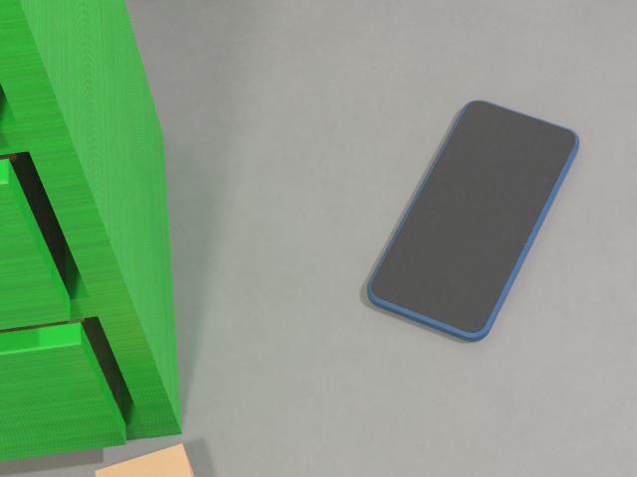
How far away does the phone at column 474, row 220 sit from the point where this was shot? 899 millimetres.
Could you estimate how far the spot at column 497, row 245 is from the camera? 889 millimetres.
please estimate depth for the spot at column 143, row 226 810 millimetres.
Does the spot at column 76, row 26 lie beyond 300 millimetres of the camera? Yes.
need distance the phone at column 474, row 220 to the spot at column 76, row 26 306 millimetres.
